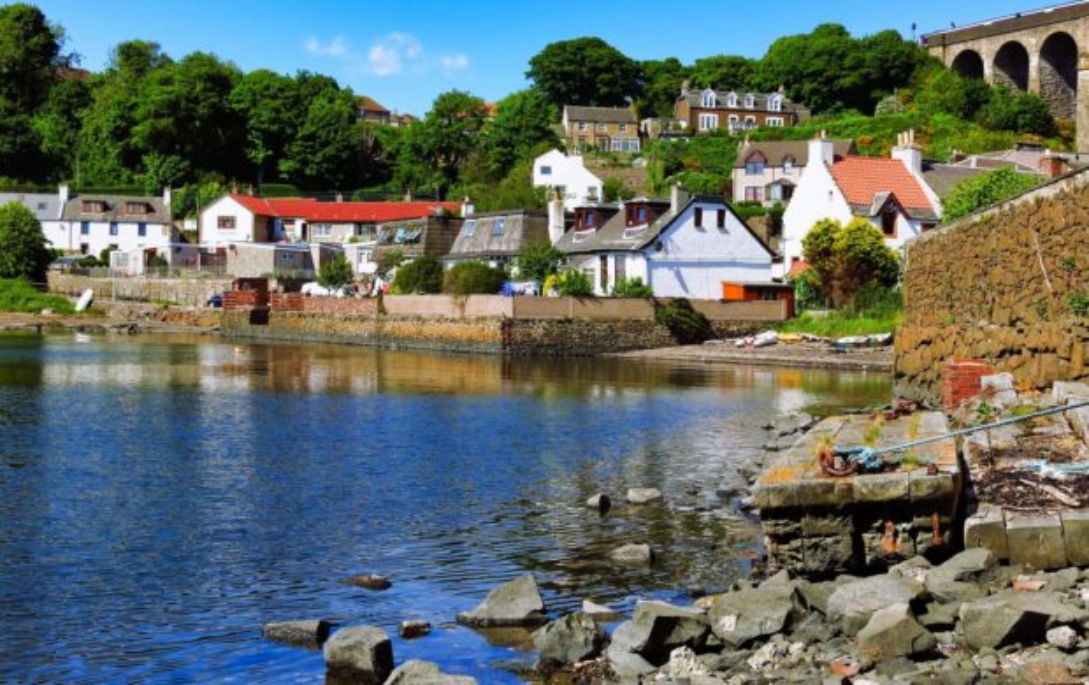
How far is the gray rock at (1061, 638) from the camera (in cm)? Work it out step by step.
Endpoints: (1045, 638), (1081, 638)
Real size ≈ 26.9 cm
Size in the image = 1081 - 1045 = 36 px
Focal length ≈ 1260 px
Depth = focal length * real size / size in the image = 1260 * 26.9 / 36 = 941.5 cm
